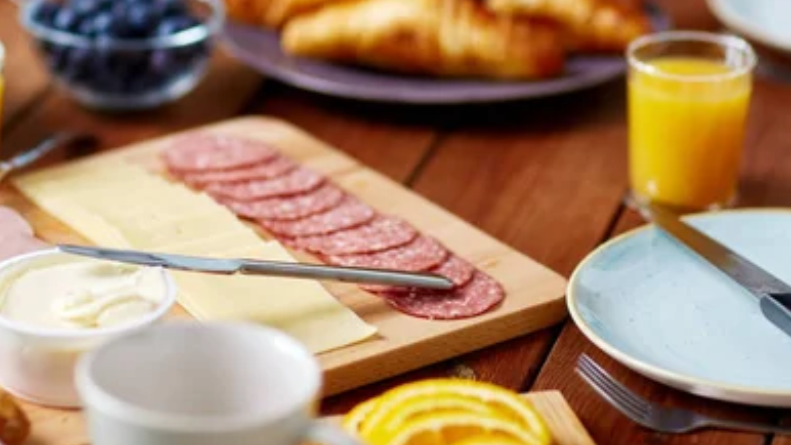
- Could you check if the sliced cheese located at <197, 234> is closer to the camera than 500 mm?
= Nope.
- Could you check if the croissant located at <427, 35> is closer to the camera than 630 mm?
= Nope.
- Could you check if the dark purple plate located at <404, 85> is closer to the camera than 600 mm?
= Nope.
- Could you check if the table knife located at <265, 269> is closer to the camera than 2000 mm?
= Yep.
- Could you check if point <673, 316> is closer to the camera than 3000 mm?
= Yep.
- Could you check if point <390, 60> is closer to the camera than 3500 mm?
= Yep.
